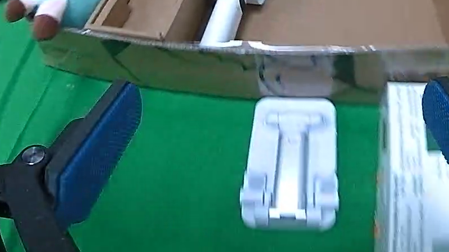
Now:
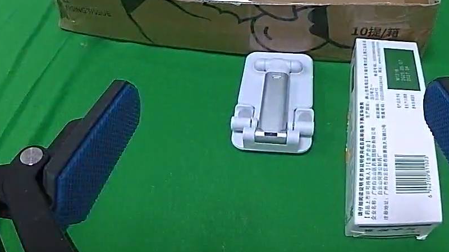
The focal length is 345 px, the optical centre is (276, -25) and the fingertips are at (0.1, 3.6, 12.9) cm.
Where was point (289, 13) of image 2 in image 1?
[307, 61]
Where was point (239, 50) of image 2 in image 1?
[247, 94]
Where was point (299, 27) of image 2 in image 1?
[319, 73]
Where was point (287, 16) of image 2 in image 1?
[304, 64]
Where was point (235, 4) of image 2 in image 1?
[239, 52]
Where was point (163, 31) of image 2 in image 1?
[155, 74]
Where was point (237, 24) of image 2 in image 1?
[243, 71]
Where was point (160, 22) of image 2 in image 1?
[151, 65]
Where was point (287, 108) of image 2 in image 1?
[306, 179]
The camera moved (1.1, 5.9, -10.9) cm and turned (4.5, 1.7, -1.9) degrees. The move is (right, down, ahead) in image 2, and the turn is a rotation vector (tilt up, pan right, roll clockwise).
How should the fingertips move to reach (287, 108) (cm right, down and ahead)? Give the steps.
Same point in image 1: (306, 179)
Lens distortion: too large to triangulate
Estimated depth ≈ 26.9 cm
Right of the camera ≈ 0.9 cm
Down from the camera ≈ 11.1 cm
From the fingertips = (right, down, depth) − fingertips = (0.9, 11.1, 26.9) − (0.1, 3.6, 12.9) = (0.8, 7.5, 14.0) cm
Between the fingers? no
